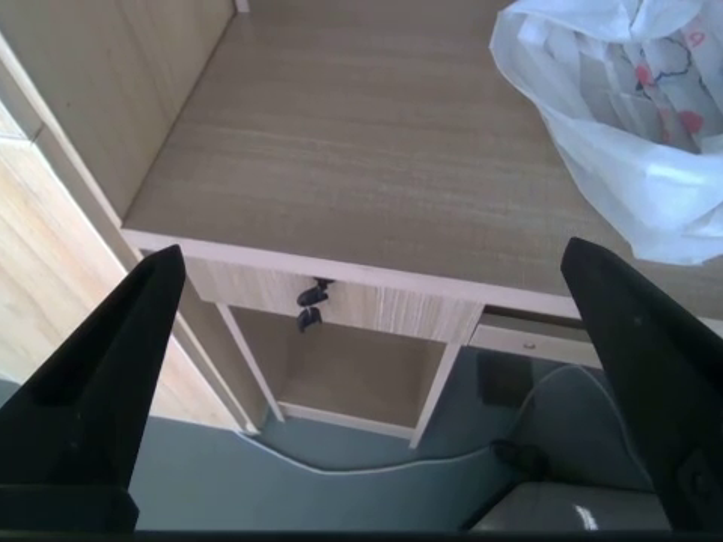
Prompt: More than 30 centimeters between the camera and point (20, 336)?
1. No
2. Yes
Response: 2. Yes

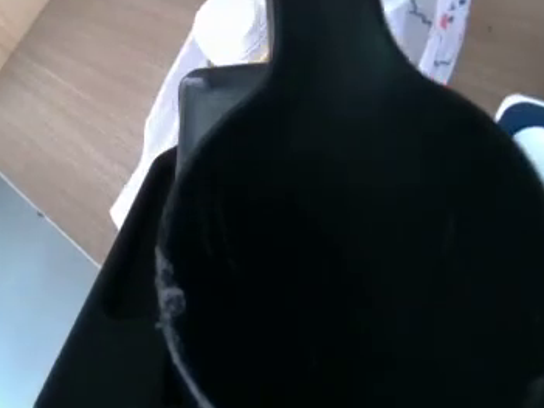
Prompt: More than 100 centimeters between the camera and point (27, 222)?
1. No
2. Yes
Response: 2. Yes

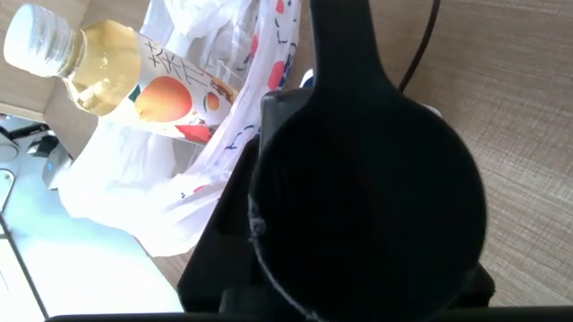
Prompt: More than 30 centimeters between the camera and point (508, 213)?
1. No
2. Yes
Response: 1. No

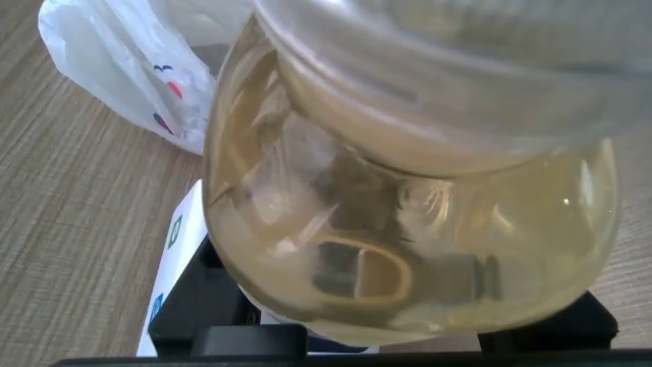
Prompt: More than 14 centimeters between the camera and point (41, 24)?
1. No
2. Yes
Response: 2. Yes

